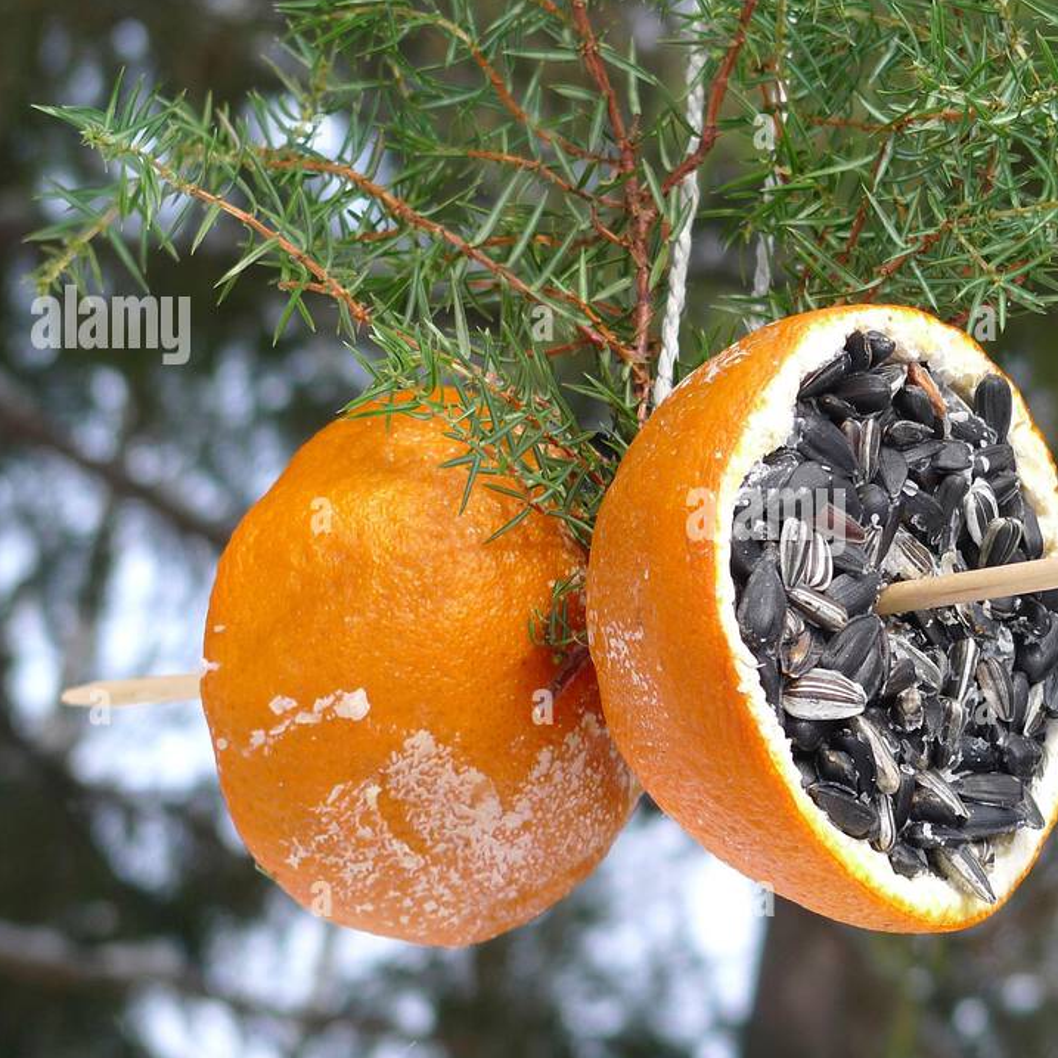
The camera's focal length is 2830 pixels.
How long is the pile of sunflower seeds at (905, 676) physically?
7.4 cm
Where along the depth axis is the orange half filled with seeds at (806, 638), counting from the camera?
36.4 cm
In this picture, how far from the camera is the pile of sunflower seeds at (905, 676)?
37.5 cm
